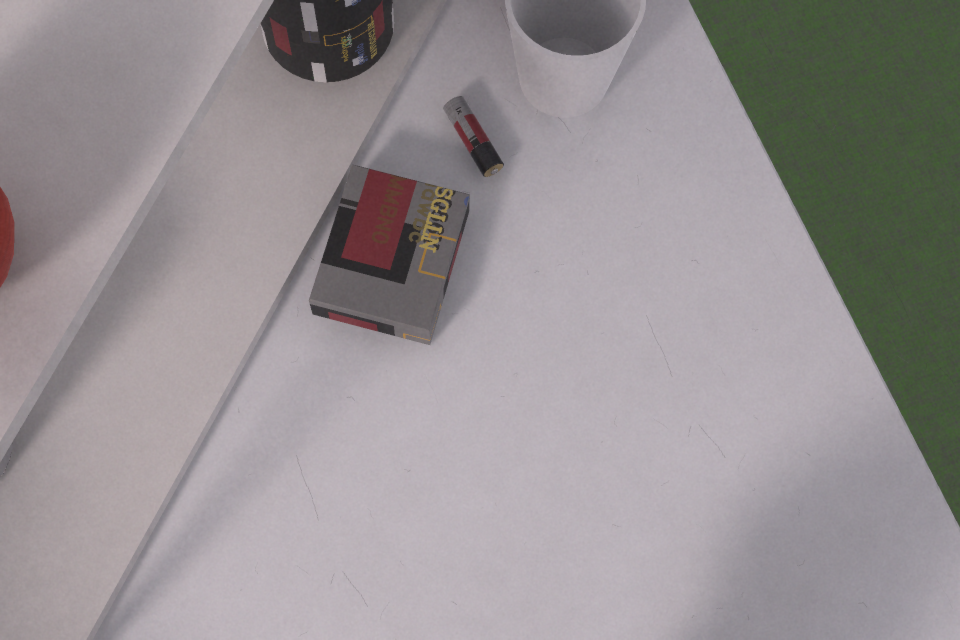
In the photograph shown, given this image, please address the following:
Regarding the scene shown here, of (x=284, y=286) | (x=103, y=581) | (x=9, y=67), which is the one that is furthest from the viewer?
(x=284, y=286)

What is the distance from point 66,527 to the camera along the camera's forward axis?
2.868ft

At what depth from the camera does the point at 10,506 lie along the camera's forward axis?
87.7cm

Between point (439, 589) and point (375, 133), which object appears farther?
point (375, 133)

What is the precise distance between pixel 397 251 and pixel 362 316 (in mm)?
42

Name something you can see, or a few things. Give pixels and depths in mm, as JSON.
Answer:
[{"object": "cup", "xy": [575, 35], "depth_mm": 976}, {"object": "battery", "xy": [473, 136], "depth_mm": 947}]

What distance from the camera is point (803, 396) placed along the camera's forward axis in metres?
0.916

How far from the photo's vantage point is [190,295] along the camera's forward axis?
36.08 inches

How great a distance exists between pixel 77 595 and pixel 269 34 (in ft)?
1.094

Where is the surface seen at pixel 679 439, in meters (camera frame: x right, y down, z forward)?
(0.113, 0.068, 0.907)

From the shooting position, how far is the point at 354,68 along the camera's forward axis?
945 millimetres

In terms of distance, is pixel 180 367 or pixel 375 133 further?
pixel 375 133

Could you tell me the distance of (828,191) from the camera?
1.794 metres

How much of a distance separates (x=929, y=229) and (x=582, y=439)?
0.995 m

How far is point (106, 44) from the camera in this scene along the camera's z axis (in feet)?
2.199

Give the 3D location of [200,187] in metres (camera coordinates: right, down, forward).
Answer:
(-0.164, -0.078, 0.937)

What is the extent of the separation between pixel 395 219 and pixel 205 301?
0.118 metres

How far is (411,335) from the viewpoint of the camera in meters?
0.913
